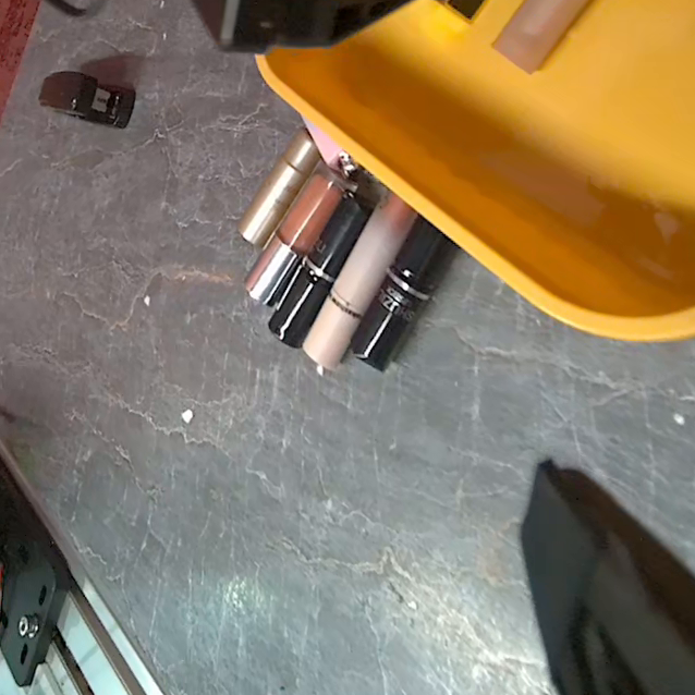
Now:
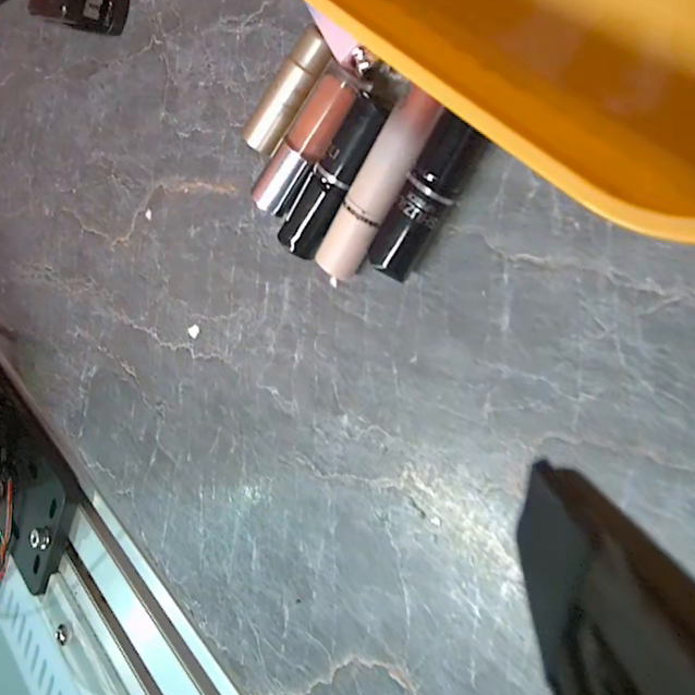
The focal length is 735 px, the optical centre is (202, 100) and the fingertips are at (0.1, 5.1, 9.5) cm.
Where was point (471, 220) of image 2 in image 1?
[445, 315]
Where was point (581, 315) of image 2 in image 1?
[542, 406]
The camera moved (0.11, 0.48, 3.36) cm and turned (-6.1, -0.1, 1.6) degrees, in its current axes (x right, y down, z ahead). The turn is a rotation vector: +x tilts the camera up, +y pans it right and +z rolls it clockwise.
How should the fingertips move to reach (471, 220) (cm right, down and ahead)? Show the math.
In image 1: (445, 315)
Lens distortion: small
With the camera's turn undone = (445, 315) rotated by (6.1, 0.1, -1.6) degrees = (445, 226)
Parallax in x = 445 − 471 = -26 px
Pixels from centre = 445 − 202 = 243 px
Depth = (focal length × move right − pixels from centre × move ahead) / parallax = (735 × 0.11 − 243 × 3.36) / (-26) = (80.85 − 816.48) / (-26) = -735.63 / (-26) = 28.3 cm
Right of the camera ≈ 10.4 cm
Down from the camera ≈ 4.3 cm
Offset = (right, down, depth) − fingertips = (10.4, 4.3, 28.3) − (0.1, 5.1, 9.5) = (10.3, -0.8, 18.8) cm
Is that point where the fingertips would close? no
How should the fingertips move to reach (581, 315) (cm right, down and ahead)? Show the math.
In image 1: (542, 406)
Lens distortion: small
With the camera's turn undone = (542, 406) rotated by (6.1, 0.1, -1.6) degrees = (538, 309)
Parallax in x = 538 − 581 = -43 px
Pixels from centre = 538 − 202 = 336 px
Depth = (focal length × move right − pixels from centre × move ahead) / parallax = (735 × 0.11 − 336 × 3.36) / (-43) = (80.85 − 1128.96) / (-43) = -1048.11 / (-43) = 24.4 cm
Right of the camera ≈ 12.6 cm
Down from the camera ≈ 6.7 cm
Offset = (right, down, depth) − fingertips = (12.6, 6.7, 24.4) − (0.1, 5.1, 9.5) = (12.5, 1.6, 14.9) cm
Is that point where the fingertips would close? no
